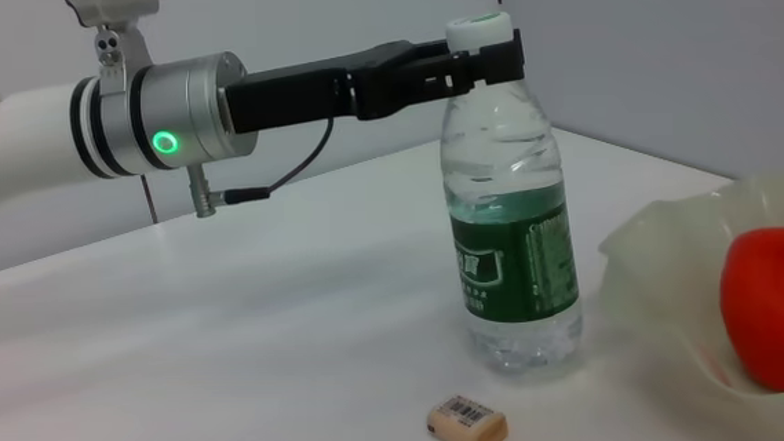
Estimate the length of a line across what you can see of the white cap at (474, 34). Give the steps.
True size ≈ 3.1 cm
Edges: (446, 40), (511, 27)
Size in pixels = √((511 - 446)² + (40 - 27)²) = 66 px
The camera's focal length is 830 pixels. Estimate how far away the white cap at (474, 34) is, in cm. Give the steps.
Distance from the camera = focal length · true size / size in pixels = 830 · 3.1 / 66 = 39.0 cm
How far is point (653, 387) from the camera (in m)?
0.395
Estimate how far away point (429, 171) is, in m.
0.771
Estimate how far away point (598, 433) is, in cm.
37.2
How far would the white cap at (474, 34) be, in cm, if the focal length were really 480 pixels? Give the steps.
Distance from the camera = focal length · true size / size in pixels = 480 · 3.1 / 66 = 22.5 cm
